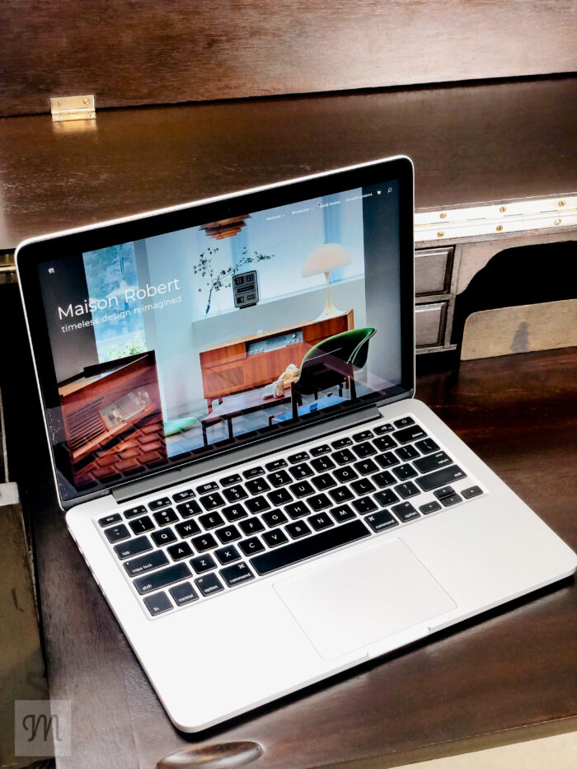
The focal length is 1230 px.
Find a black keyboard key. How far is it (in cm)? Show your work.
Location: (309, 546)
Edge pixels: (254, 567), (366, 527)
Size in pixels = sqrt((366 - 254)^2 + (567 - 527)^2) = 119 px
True size: about 8.6 cm
Depth = focal length * true size / size in pixels = 1230 * 8.6 / 119 = 88.9 cm
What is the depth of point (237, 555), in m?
0.88
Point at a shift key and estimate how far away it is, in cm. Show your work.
Location: (161, 579)
Edge pixels: (135, 587), (189, 569)
Size in pixels = sqrt((189 - 135)^2 + (587 - 569)^2) = 57 px
True size: about 3.9 cm
Depth = focal length * true size / size in pixels = 1230 * 3.9 / 57 = 84.2 cm
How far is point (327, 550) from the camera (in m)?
0.88
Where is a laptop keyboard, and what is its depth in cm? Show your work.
Location: (283, 512)
Edge pixels: (118, 561), (454, 459)
Size in pixels = sqrt((454 - 118)^2 + (561 - 459)^2) = 351 px
True size: about 26.0 cm
Depth = focal length * true size / size in pixels = 1230 * 26.0 / 351 = 91.1 cm
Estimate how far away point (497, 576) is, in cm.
87.0
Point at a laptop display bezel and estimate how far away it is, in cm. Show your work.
Location: (194, 219)
Edge pixels: (30, 331), (412, 222)
Size in pixels = sqrt((412 - 30)^2 + (331 - 222)^2) = 397 px
True size: about 28.6 cm
Depth = focal length * true size / size in pixels = 1230 * 28.6 / 397 = 88.6 cm
